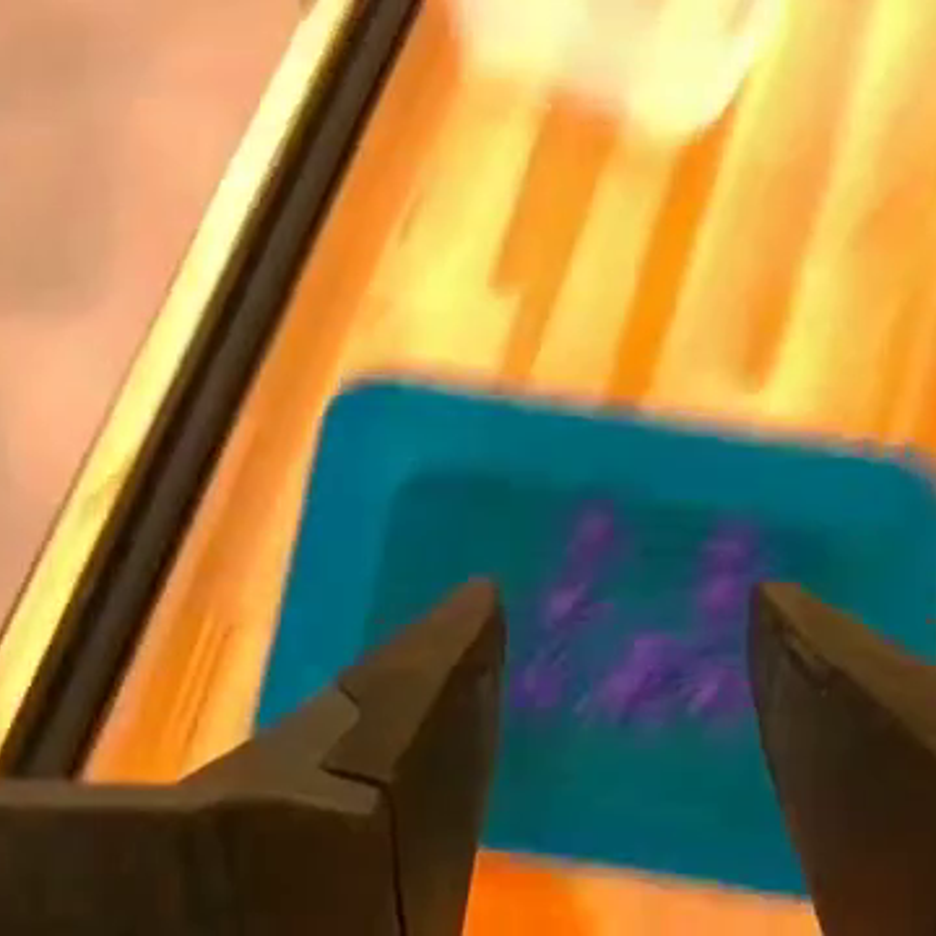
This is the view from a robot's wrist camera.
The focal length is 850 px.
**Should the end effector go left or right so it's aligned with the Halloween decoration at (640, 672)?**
Right

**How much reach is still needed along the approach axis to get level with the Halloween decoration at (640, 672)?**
~0.152 m

